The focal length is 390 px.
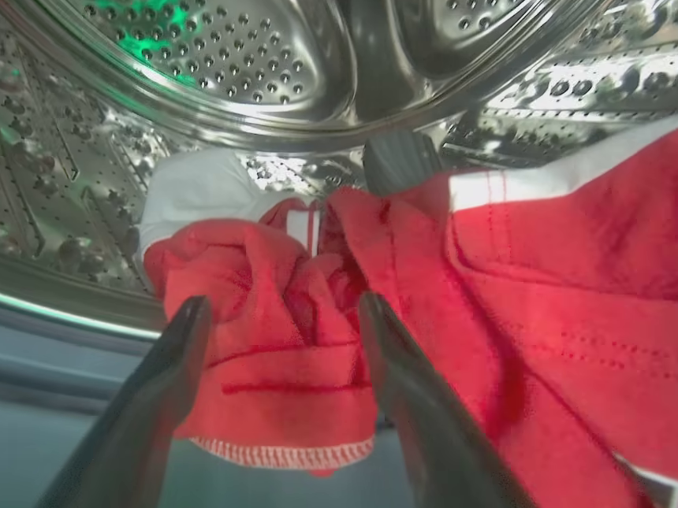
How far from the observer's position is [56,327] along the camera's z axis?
0.14 metres

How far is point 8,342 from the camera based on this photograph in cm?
12.1

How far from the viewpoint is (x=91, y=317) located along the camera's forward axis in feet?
0.49

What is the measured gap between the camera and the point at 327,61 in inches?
13.18

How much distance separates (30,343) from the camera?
0.13m

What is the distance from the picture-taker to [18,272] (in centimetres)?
14.2

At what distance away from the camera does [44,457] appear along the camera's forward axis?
0.11 m
